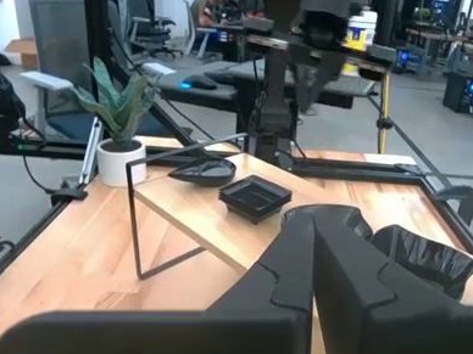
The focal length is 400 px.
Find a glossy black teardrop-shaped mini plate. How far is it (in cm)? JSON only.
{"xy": [210, 172], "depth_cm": 51.0}
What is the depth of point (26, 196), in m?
2.297
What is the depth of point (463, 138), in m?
3.892
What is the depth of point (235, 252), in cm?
38.7
